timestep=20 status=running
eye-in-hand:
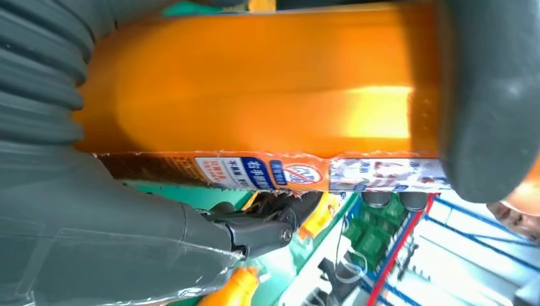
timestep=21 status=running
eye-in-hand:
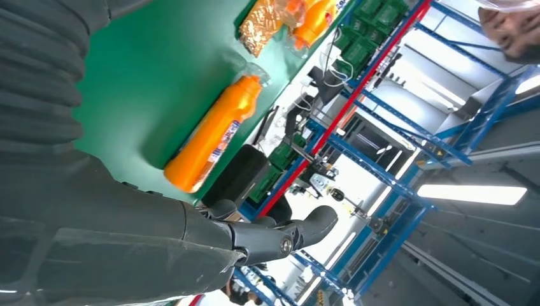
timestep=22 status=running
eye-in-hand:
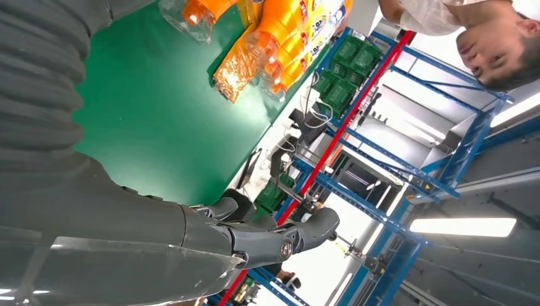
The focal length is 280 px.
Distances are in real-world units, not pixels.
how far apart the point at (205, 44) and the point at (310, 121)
~591 mm
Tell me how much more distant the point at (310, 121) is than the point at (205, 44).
~542 mm
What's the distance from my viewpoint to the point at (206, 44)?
~403 mm
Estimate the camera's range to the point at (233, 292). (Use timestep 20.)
~438 mm
